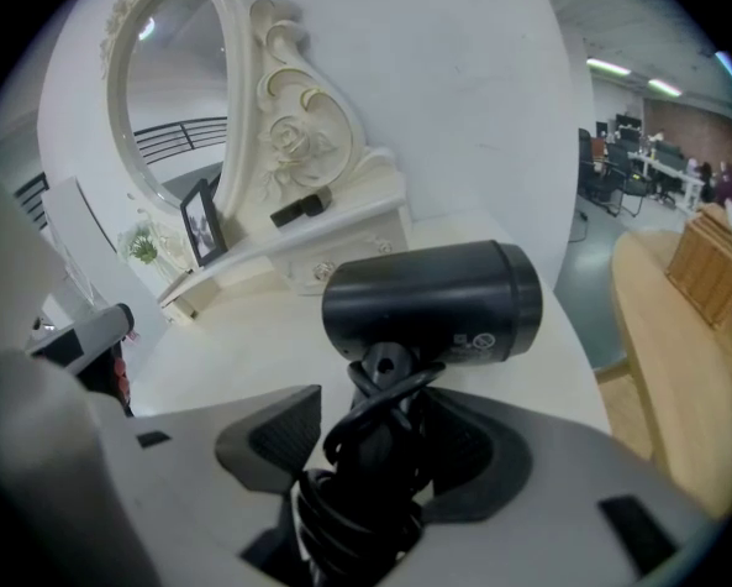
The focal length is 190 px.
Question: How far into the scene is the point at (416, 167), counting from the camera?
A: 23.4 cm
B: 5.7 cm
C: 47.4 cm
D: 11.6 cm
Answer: A

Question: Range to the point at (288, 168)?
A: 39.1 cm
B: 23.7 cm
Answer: B

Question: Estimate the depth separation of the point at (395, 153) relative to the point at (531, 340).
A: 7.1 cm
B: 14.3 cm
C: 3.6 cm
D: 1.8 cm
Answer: B

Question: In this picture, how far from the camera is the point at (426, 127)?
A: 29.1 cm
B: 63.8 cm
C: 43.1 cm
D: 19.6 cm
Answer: D

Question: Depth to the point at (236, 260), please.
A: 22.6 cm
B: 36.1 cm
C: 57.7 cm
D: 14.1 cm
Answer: A

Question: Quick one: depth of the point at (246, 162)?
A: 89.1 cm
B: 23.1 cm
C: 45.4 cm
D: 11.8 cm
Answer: B

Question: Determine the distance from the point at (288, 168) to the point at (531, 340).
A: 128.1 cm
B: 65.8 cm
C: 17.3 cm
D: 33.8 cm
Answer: D

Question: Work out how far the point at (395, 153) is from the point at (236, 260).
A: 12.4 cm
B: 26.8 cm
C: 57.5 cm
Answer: B

